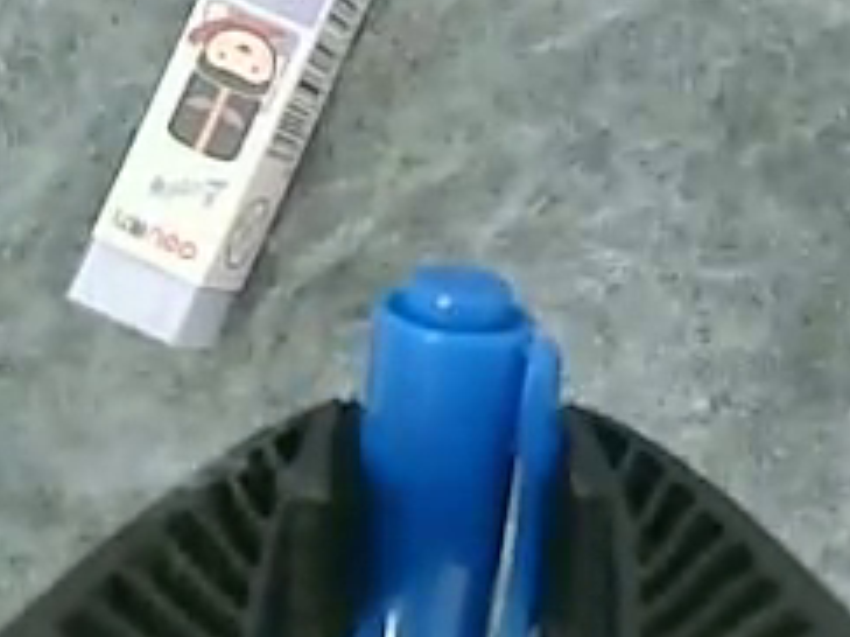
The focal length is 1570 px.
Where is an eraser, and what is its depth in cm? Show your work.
Location: (204, 176)
Edges: (162, 75), (305, 139)
Size in pixels = sqrt((305 - 162)^2 + (139 - 75)^2) = 157 px
Actual size ≈ 2.0 cm
Depth = focal length * actual size / size in pixels = 1570 * 2.0 / 157 = 20.0 cm
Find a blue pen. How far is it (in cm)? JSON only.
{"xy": [463, 376], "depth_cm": 12.2}
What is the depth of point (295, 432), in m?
0.125
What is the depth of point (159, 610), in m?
0.102
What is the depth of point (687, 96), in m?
0.206
